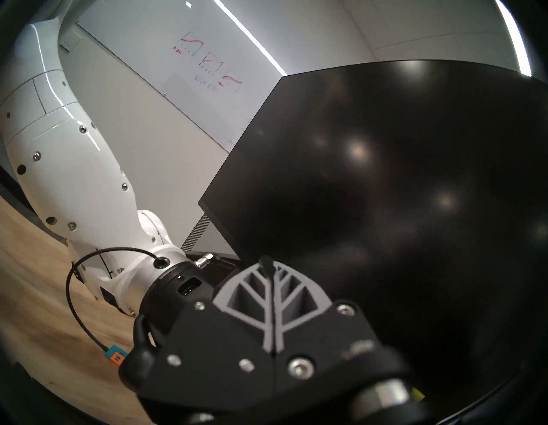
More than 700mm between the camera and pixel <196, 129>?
yes

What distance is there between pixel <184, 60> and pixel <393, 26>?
About 187.9cm apart.

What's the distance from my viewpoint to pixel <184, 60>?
Somewhere near 130.0cm.

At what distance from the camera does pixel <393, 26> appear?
It's 155.9cm away.

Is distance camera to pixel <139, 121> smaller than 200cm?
yes

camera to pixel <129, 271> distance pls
17.0cm from the camera.

